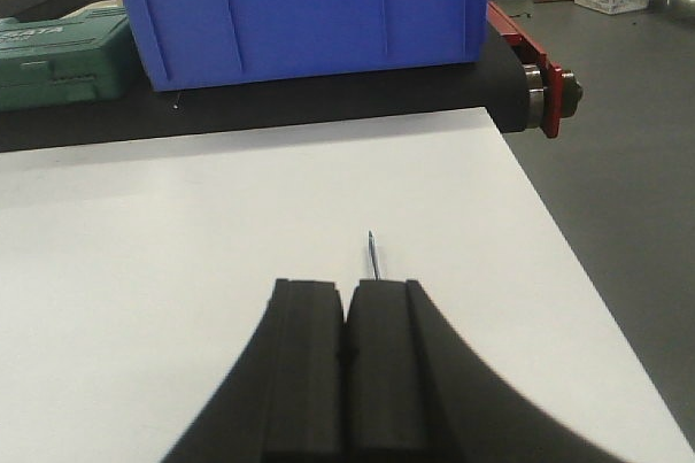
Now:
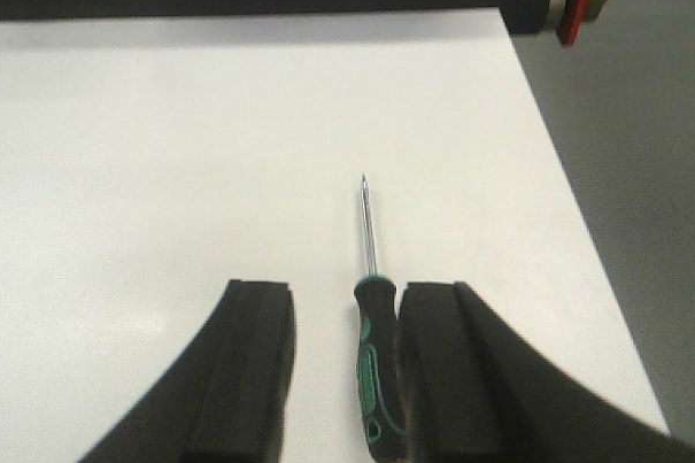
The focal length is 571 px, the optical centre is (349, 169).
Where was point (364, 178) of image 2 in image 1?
[371, 234]
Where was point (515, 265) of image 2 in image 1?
[516, 297]
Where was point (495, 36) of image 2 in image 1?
[484, 126]
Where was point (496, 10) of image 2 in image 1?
[483, 109]
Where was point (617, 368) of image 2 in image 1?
[621, 373]
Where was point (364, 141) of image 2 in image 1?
[371, 211]
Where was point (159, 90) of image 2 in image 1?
[187, 185]
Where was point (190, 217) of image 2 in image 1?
[214, 279]
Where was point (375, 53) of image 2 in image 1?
[377, 145]
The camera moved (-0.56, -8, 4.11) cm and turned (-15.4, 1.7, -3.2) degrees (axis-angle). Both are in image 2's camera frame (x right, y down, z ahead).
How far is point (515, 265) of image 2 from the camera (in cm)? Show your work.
Match in image 1: (516, 297)
Lens distortion: small
Without the rotation = (516, 297) rotated by (15.4, -1.7, 3.2) degrees = (491, 149)
Disparity in y = 149 - 265 = -116 px
Pixels from centre = 149 - 169 = -20 px
Depth = (focal length × move down - pixels from centre × move ahead) / disparity = (571 × (-8) - (-20) × 4.11) / (-116) = (-4568 - (-82.2)) / (-116) = -4485.8 / (-116) = 38.7 cm
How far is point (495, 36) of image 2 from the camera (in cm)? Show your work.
Match in image 1: (484, 126)
Lens distortion: small
Without the rotation = (484, 126) rotated by (15.4, -1.7, 3.2) degrees = (480, -27)
Disparity in y = -27 - 36 = -63 px
Pixels from centre = -27 - 169 = -196 px
Depth = (focal length × move down - pixels from centre × move ahead) / disparity = (571 × (-8) - (-196) × 4.11) / (-63) = (-4568 - (-805.56)) / (-63) = -3762.44 / (-63) = 59.7 cm
